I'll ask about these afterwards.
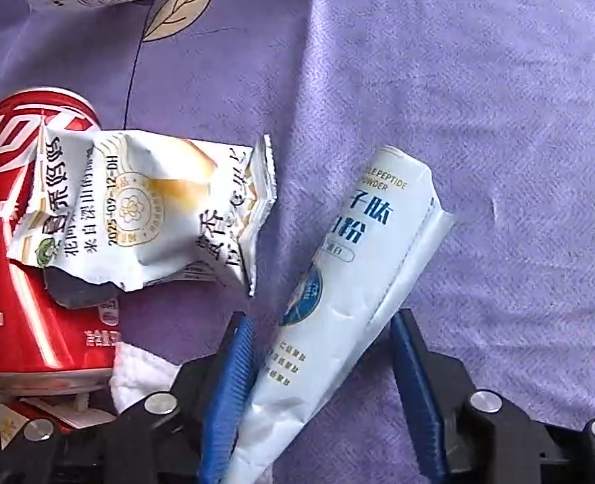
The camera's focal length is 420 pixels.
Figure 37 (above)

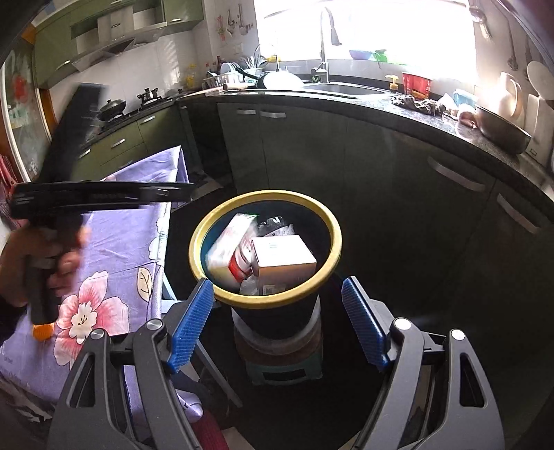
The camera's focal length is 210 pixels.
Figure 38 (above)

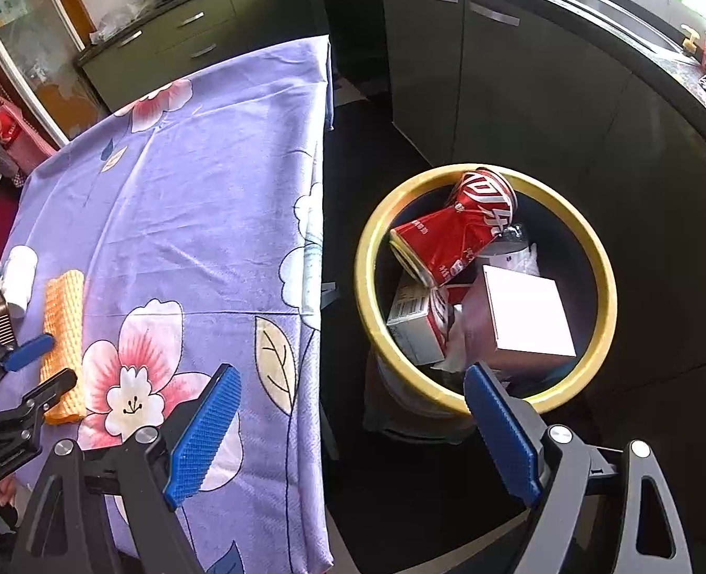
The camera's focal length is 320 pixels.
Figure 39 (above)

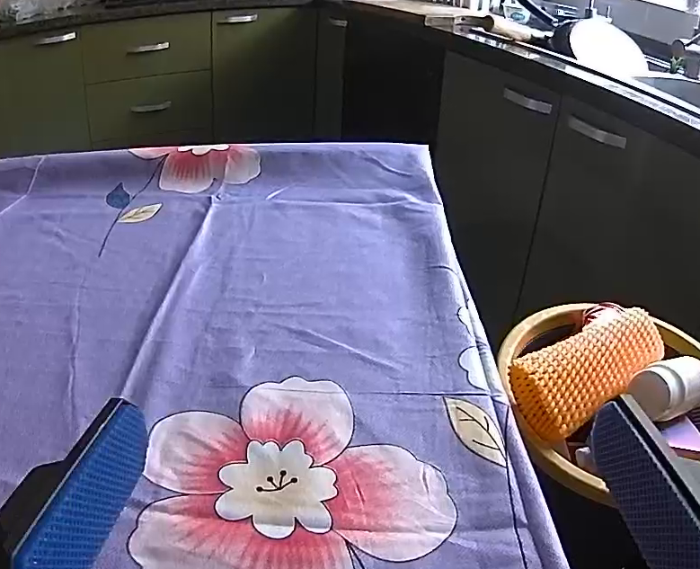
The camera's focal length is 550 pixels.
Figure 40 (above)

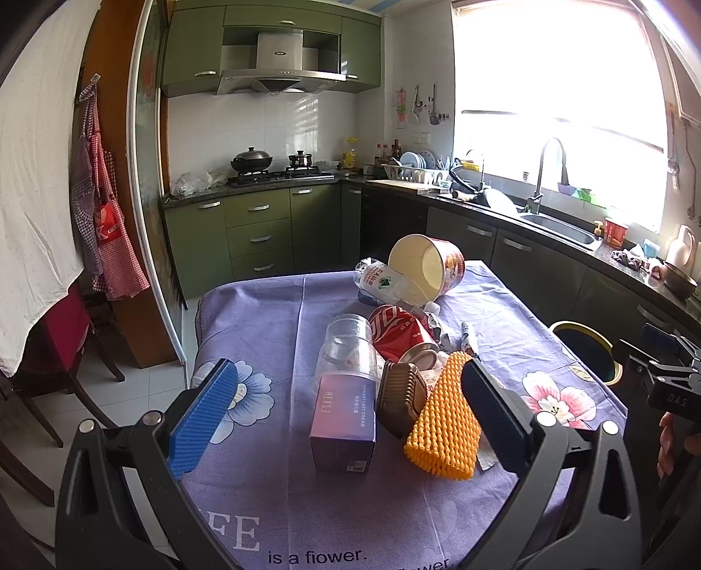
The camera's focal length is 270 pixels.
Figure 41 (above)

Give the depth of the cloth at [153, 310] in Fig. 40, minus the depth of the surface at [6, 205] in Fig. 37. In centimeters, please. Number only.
28.1
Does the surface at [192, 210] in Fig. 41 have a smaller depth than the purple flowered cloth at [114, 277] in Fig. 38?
no
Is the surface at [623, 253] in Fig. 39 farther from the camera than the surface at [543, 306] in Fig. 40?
no
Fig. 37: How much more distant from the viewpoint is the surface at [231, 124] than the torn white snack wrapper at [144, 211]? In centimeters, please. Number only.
3.6
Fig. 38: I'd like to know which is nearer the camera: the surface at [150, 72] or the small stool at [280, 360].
small stool at [280, 360]
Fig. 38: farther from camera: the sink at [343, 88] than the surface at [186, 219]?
no
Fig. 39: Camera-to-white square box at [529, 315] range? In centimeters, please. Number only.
21.9
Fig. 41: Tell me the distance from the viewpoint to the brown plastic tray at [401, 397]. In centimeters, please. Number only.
22.1
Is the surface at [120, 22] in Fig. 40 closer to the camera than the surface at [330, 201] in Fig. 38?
no
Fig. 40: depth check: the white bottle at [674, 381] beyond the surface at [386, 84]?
no
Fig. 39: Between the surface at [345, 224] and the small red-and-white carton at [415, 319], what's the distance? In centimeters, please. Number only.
85.8
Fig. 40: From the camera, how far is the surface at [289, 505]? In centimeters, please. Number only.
26.8
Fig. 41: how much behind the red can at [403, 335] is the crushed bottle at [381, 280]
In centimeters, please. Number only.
13.4
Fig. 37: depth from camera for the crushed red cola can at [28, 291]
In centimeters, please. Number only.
11.5
